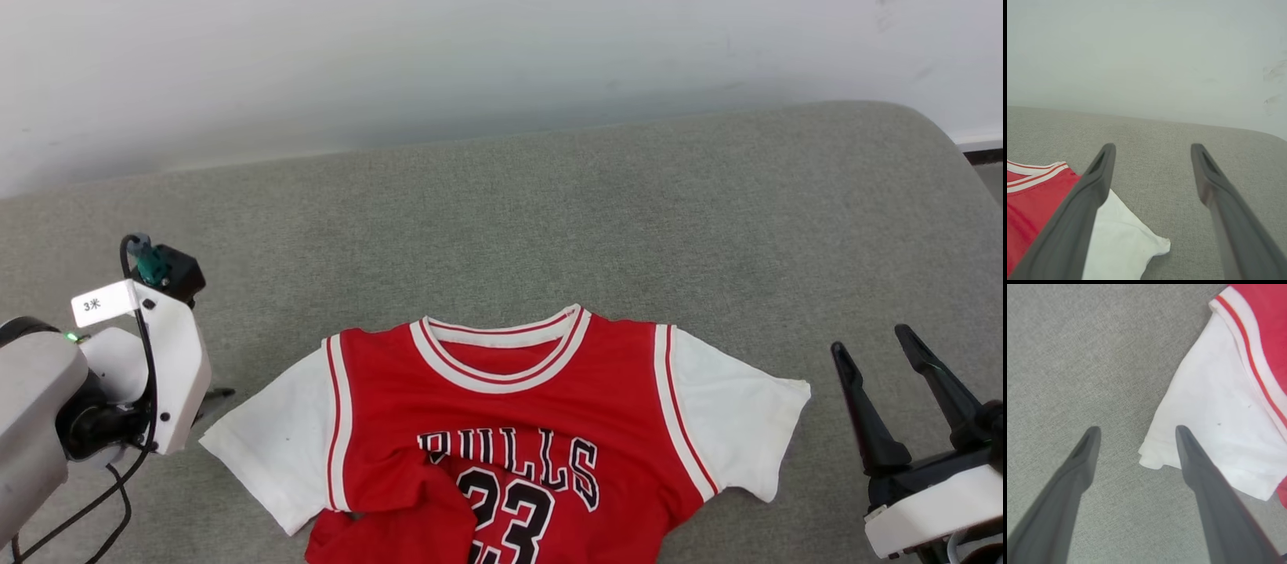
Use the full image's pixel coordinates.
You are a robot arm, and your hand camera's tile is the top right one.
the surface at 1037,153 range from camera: 0.345m
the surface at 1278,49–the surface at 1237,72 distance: 0.121m
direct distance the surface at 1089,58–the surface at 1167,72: 0.253m
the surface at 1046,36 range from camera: 0.583m
